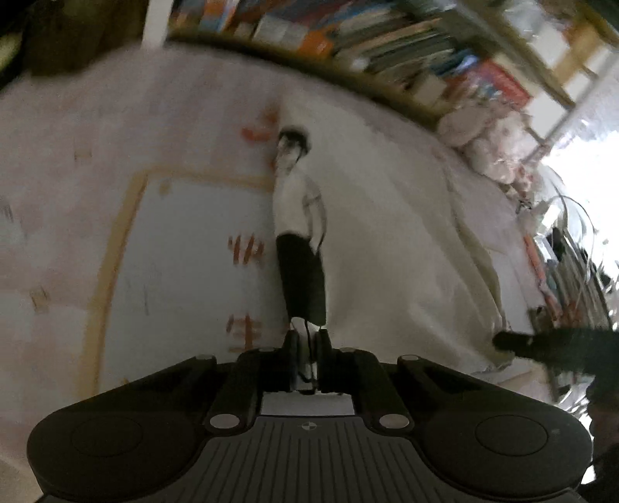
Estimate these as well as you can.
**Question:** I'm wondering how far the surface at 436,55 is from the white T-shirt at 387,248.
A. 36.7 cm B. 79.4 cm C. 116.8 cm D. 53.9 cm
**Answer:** D.

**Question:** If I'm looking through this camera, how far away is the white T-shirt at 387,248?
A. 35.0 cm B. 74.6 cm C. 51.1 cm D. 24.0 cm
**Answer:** D.

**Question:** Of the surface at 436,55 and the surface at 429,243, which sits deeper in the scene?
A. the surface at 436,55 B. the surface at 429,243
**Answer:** A.

